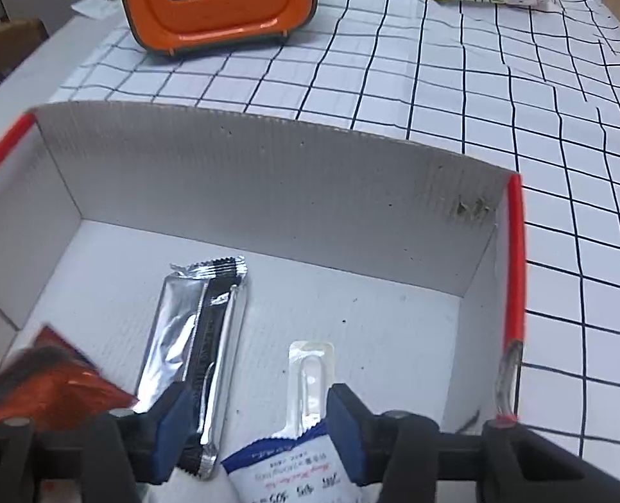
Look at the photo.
[request] What's the as-the-crow-flies distance from the point at (141, 296) to the point at (52, 242)? I need it in centimeters. Format: JSON
[reply] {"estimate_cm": 8}
[request] Could you tell me how far apart the point at (483, 145) and the point at (434, 463) really are? I need it in centimeters. Format: JSON
[reply] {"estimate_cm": 35}
[request] Work out whether the point at (141, 296) or the point at (237, 408) is the more distant one. Format: JSON
[reply] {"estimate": "point at (141, 296)"}
[request] What's the distance to the point at (52, 242) from the camera position? I need it in centimeters. Format: JSON
[reply] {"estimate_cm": 30}
[request] Guess how far the point at (113, 265) is from the lens. I need it in centimeters. Format: JSON
[reply] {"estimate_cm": 31}
[request] Quick one: depth of the point at (434, 463)? I need it in centimeters. Format: JSON
[reply] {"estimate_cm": 8}
